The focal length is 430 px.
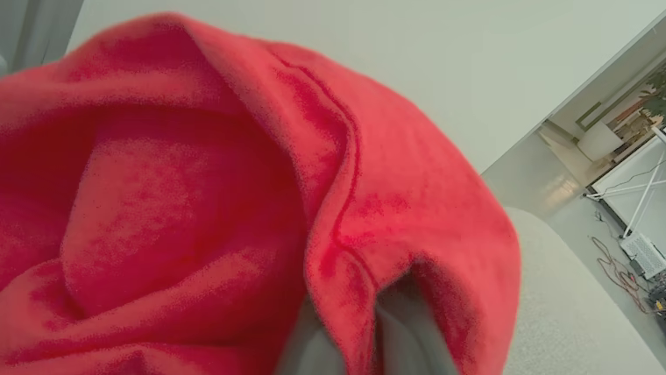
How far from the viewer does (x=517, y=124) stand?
1.032 m

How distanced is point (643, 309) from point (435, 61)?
240.9 cm

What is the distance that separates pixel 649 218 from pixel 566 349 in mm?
3326

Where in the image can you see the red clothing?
[138, 253]

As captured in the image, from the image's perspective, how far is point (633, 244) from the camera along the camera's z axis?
113.77 inches

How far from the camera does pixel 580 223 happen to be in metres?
2.874

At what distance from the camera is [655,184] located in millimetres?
3103

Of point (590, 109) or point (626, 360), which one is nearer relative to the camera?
point (626, 360)

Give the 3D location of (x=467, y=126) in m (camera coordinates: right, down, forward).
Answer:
(0.302, -0.135, 0.951)

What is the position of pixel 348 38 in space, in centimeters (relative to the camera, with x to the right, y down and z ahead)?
(2.4, -22.0, 63.8)

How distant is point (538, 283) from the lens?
560 millimetres

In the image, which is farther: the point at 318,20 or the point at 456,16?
the point at 456,16

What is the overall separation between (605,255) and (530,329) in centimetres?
272.1

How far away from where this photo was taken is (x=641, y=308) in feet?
7.543

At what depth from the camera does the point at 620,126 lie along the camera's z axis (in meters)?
3.845

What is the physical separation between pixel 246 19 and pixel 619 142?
4.246 metres

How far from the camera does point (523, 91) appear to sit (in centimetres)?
93.3

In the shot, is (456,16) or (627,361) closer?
(627,361)
